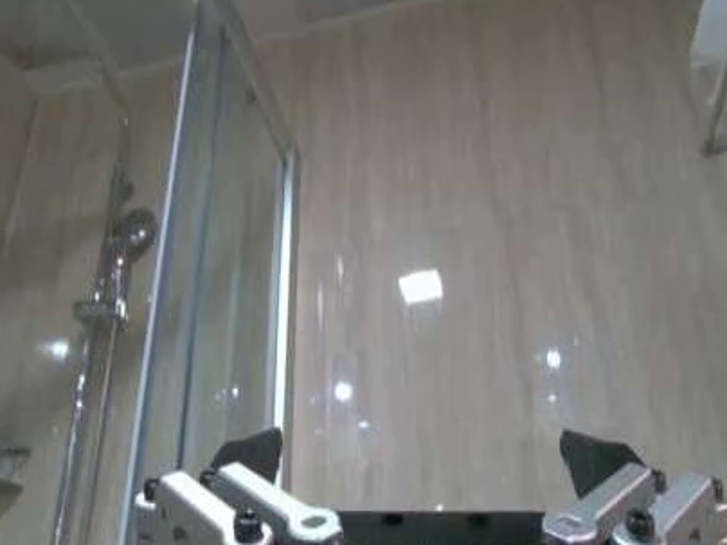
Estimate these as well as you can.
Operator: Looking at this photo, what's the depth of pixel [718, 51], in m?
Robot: 0.91 m
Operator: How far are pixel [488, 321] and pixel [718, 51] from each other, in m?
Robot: 0.62 m
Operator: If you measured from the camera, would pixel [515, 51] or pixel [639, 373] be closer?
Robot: pixel [639, 373]
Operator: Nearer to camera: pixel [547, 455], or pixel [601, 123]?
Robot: pixel [547, 455]
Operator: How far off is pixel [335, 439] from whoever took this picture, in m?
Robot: 1.31 m
